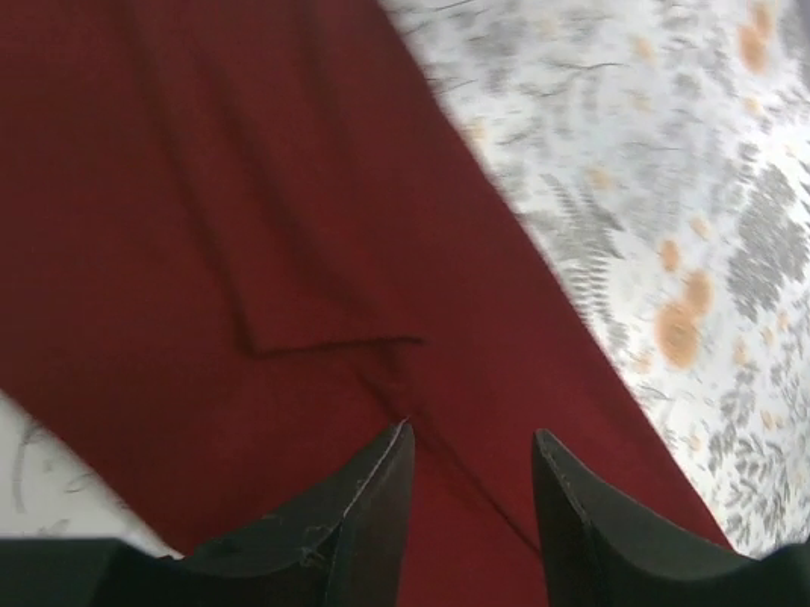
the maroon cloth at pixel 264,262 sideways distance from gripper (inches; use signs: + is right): -3.3
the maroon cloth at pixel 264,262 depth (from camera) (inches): 9.3
